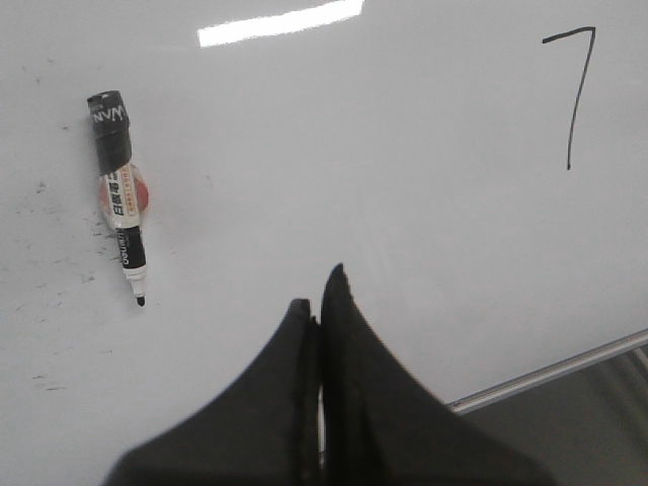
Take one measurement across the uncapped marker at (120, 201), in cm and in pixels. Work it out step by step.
True size: about 12.9 cm
Edges: (106, 91), (133, 294)
Size in pixels = sqrt((133 - 106)^2 + (294 - 91)^2) = 205 px
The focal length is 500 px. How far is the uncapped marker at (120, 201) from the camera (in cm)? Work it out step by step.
Distance = focal length * true size / size in pixels = 500 * 12.9 / 205 = 31.5 cm
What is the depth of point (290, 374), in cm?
8.5
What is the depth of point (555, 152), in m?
0.410
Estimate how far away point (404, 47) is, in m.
0.351
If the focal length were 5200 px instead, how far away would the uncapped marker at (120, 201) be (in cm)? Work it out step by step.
Distance = focal length * true size / size in pixels = 5200 * 12.9 / 205 = 327.2 cm
